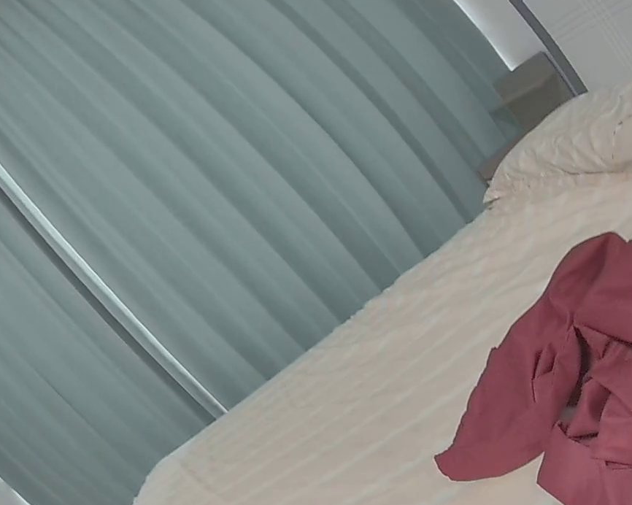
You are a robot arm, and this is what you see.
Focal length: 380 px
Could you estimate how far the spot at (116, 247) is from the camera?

Depth: 144.6 cm.

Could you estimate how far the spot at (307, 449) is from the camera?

Depth: 61.0 cm.

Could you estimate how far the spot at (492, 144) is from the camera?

Depth: 148.2 cm.

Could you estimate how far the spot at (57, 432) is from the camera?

Depth: 154.4 cm.

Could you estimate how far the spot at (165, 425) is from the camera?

Depth: 152.5 cm.

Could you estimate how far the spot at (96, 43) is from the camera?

Depth: 136.2 cm.

